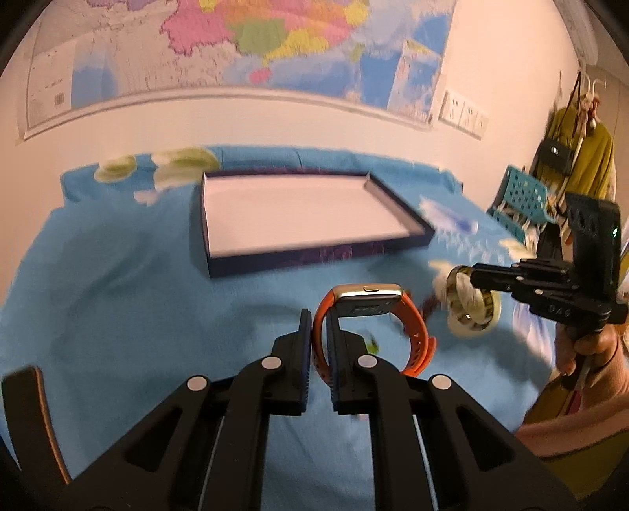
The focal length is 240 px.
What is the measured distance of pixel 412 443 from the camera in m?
0.04

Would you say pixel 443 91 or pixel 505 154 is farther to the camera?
pixel 505 154

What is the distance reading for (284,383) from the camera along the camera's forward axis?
0.230ft

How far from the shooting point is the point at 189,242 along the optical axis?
0.24 meters

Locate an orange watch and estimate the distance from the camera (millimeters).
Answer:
[370, 310], 136 millimeters

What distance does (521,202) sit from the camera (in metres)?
0.74

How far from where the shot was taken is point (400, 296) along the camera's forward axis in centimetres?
13.0

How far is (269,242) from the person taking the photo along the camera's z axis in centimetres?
26.7

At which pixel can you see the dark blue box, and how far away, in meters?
(314,252), 0.239 meters

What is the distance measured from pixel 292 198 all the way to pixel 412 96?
389 mm

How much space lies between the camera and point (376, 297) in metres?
0.13

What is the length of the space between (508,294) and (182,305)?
42.1cm

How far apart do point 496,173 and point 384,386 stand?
3.524ft

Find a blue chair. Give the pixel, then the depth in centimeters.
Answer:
(518, 200), 75.3 centimeters

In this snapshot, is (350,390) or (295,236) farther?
(295,236)

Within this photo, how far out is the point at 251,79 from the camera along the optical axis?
31.8 cm

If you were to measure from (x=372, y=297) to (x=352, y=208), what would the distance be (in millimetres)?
258

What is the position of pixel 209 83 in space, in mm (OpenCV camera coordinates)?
(-175, -278, 294)

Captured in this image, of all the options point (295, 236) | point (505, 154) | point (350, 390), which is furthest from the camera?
point (505, 154)

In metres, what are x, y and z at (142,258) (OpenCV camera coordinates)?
(-0.180, 0.006, 0.203)
